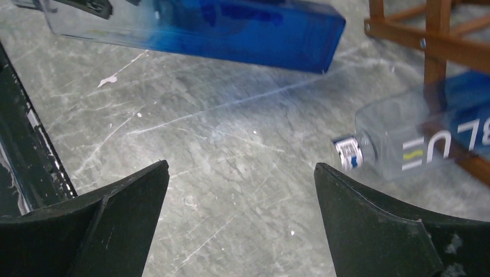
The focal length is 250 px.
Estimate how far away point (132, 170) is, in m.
0.346
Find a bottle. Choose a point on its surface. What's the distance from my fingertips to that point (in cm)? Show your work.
Where the fingertips would meet: pixel (239, 168), depth ≈ 14.9 cm
Bottle: pixel (409, 138), depth ≈ 21.1 cm
Ahead = object depth - fingertip depth = 21.1 - 14.9 = 6.2 cm
Right of the fingertips ≈ 14.1 cm
Down from the fingertips ≈ -1.7 cm
Straight-line distance = √(ahead² + right² + down²) = √(6.2² + 14.1² + (-1.7)²) = 15.5 cm
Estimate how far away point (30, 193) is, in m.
0.355
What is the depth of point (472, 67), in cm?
20.5
